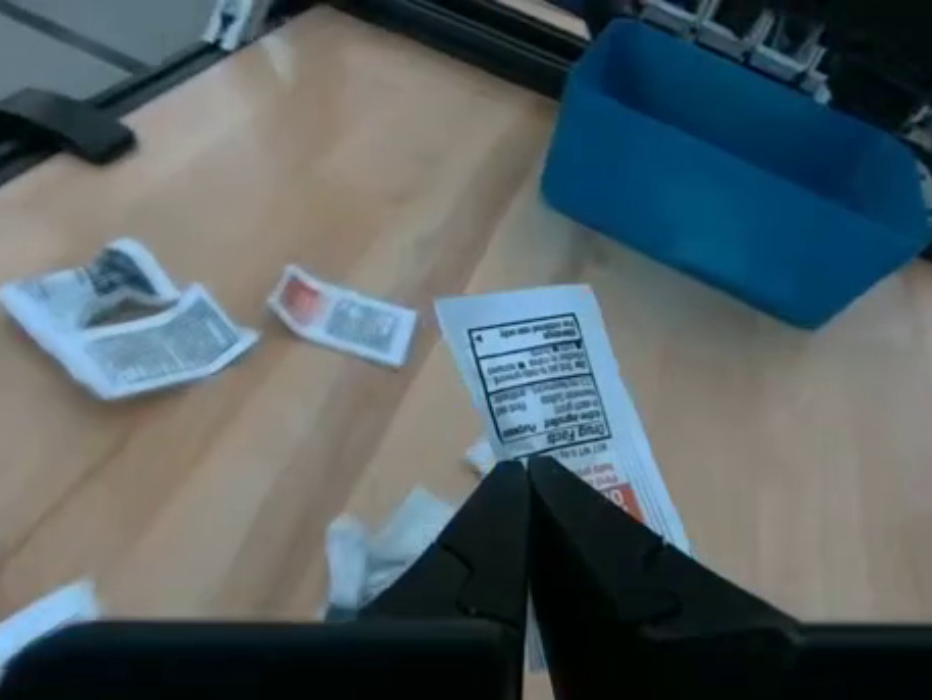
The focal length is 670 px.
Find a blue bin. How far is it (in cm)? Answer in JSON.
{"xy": [745, 127], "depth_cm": 39.3}
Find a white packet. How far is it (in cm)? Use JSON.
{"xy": [555, 411], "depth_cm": 12.1}
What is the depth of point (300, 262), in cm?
27.8
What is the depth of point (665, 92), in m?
0.393
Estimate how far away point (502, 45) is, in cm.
43.5
